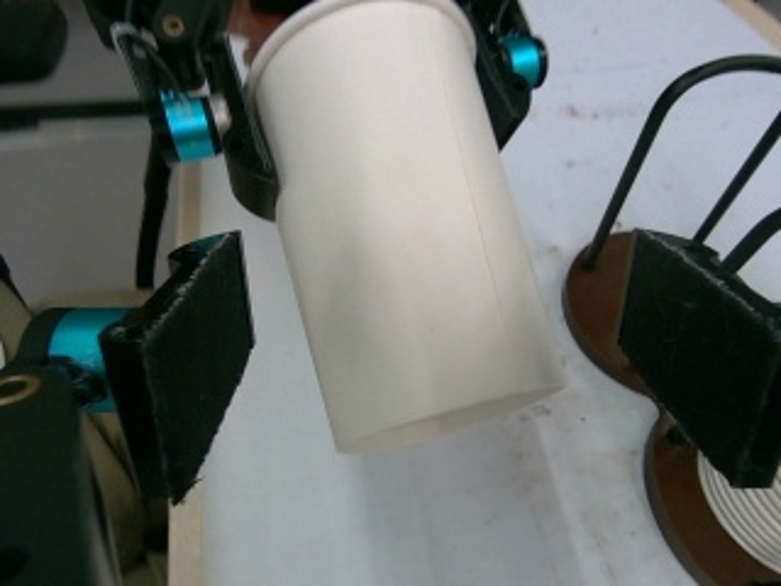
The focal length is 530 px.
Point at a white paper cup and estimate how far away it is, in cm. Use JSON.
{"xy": [425, 323], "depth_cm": 10.9}
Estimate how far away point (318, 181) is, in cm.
11.3
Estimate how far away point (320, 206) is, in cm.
11.3
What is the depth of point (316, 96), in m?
0.113
